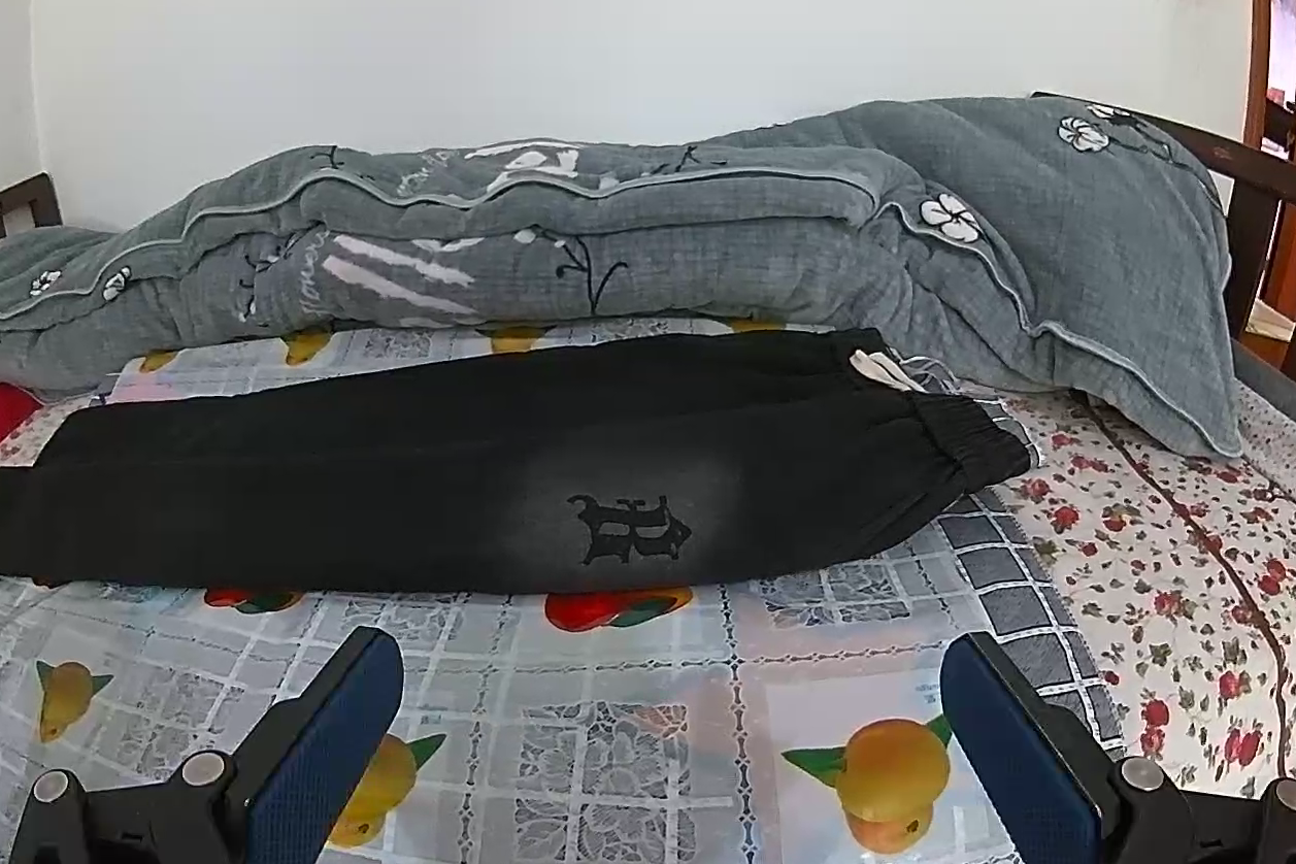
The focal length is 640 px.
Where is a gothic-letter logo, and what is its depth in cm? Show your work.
Pixel: (628, 525)
Edge pixels: (588, 529), (686, 524)
Size in pixels = sqrt((686 - 588)**2 + (529 - 524)**2) = 98 px
Physical size ~ 5.8 cm
Distance from the camera = focal length * physical size / size in pixels = 640 * 5.8 / 98 = 37.9 cm
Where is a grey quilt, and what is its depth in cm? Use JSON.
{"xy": [1047, 241], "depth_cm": 51.6}
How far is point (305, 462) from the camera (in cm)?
41.4
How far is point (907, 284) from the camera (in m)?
0.581
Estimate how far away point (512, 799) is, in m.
0.247
